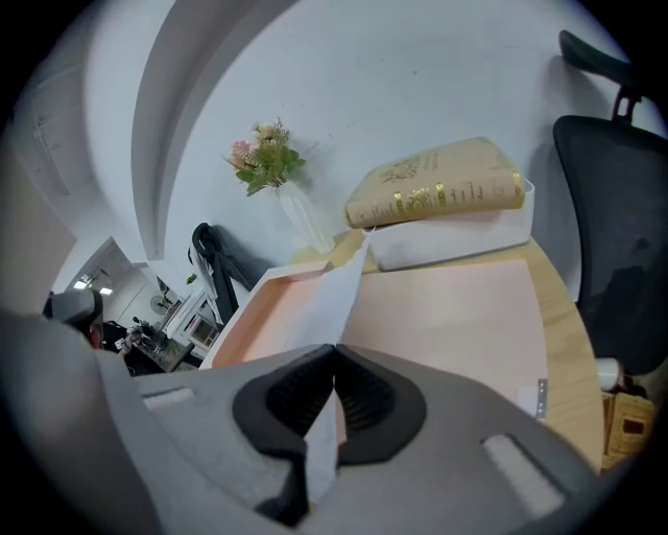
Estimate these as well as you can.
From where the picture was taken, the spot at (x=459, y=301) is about 16.8 centimeters away.
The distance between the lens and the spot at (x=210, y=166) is 42.9 centimeters.
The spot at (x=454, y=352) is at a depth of 13.4 centimeters.
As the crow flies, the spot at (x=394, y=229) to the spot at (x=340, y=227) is 28.6 centimeters.
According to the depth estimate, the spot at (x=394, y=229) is 21.2 centimeters from the camera.
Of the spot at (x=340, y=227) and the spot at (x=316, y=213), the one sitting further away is the spot at (x=340, y=227).
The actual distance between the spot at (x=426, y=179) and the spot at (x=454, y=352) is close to 20.2 centimeters.
